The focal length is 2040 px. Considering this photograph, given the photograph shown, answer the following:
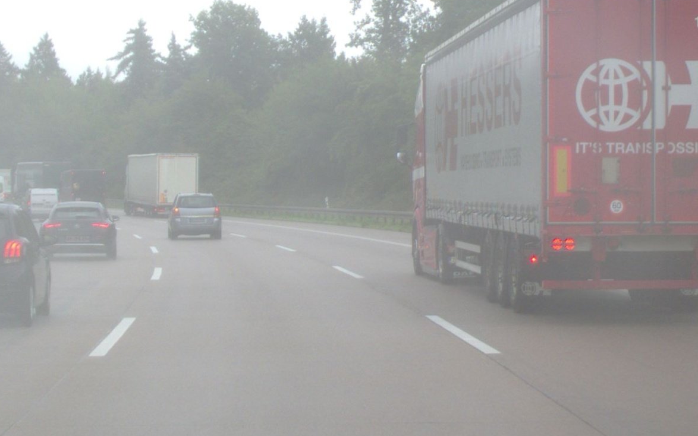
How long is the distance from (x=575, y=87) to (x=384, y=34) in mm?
2167

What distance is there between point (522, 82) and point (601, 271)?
11.0 ft

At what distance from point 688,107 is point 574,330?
272cm

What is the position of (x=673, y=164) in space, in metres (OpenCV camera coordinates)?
(3.56, -0.59, 22.42)

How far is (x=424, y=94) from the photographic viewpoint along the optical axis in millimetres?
22533

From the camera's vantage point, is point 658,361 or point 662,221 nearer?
point 658,361

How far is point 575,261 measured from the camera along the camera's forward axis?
22477 mm

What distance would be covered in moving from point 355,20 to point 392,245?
2507 millimetres

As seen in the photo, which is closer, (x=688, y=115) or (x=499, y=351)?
(x=499, y=351)

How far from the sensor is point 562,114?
2246 centimetres

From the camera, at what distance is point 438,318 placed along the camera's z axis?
73.7 feet

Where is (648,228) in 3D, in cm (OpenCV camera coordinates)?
(329, 11, 2242)

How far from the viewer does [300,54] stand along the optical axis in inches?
882

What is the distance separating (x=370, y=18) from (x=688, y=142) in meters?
3.75

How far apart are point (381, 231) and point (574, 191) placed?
84.9 inches

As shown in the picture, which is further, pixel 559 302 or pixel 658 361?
pixel 559 302

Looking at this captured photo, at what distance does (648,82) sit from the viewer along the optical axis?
22331mm

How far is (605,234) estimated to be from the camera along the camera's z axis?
2240 centimetres

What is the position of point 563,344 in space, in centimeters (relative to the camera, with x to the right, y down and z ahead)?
(235, 138, 2236)

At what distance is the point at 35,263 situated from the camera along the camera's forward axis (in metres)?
21.9

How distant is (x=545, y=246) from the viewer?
22.5 metres
